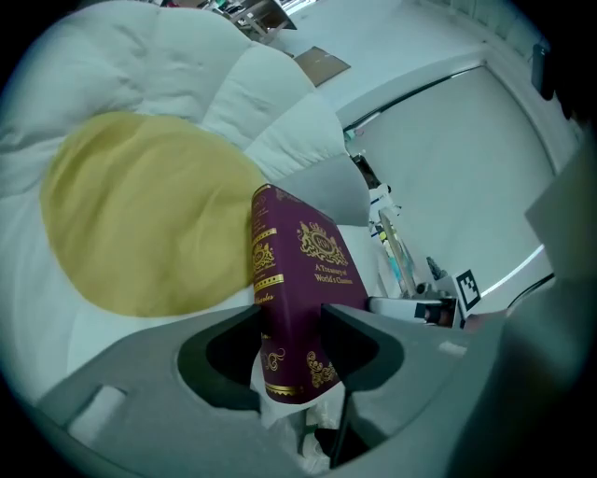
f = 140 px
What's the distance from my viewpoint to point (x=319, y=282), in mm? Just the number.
120
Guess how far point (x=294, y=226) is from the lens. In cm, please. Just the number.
13.4
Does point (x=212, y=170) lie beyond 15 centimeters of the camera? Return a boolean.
true
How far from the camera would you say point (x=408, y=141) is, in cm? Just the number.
81.1
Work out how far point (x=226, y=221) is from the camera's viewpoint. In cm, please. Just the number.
16.5
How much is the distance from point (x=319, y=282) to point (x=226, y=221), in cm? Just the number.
13.2
